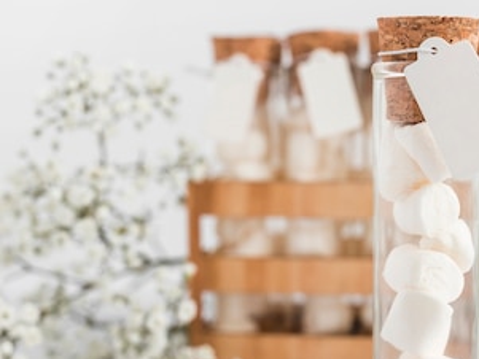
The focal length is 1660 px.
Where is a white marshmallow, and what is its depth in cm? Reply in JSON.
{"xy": [422, 272], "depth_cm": 35.7}
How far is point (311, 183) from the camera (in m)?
0.476
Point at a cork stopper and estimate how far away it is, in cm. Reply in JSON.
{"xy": [412, 38], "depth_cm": 35.8}
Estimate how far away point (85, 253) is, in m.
0.475
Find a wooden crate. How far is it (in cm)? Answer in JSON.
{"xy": [328, 275], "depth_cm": 47.4}
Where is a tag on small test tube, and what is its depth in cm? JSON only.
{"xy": [460, 107], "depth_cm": 34.8}
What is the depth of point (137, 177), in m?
0.478
